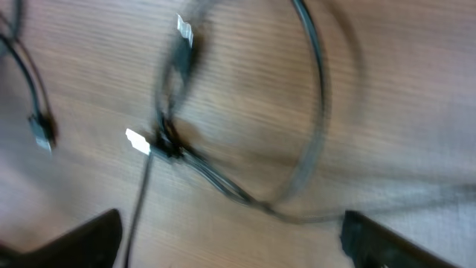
Q1. How far left or right, up or down, and forward or back must the fingertips move to reach the plug near (x=42, y=122)?
A1. left: 143 mm, up: 5 mm, forward: 91 mm

